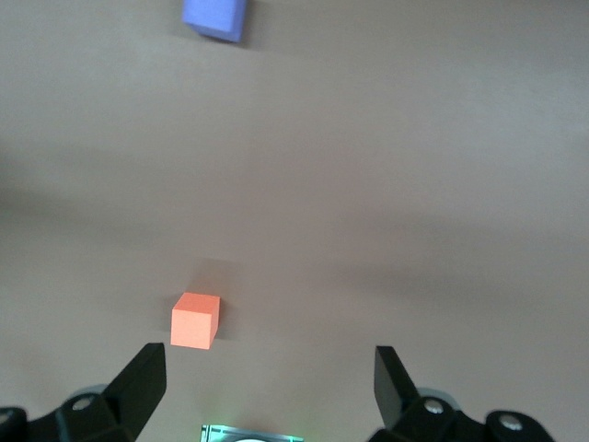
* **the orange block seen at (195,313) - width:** 6.8 cm
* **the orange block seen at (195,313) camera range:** 53.8 cm
